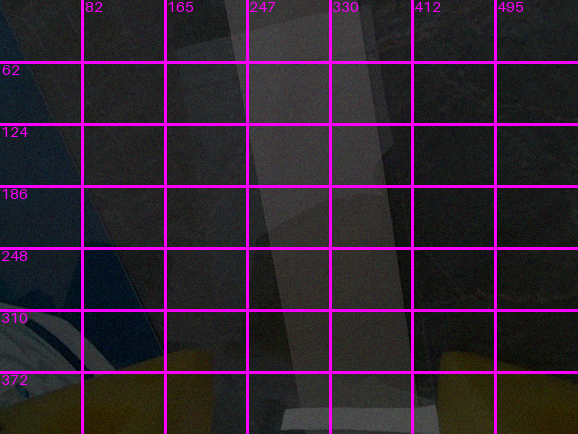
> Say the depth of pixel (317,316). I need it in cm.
About 9.9 cm
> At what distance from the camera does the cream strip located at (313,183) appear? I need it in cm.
About 9.2 cm
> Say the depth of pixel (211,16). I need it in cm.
About 9.2 cm
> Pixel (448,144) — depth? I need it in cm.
About 8.2 cm
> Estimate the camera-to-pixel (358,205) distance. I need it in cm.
About 9.0 cm
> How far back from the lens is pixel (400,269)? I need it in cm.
About 9.0 cm
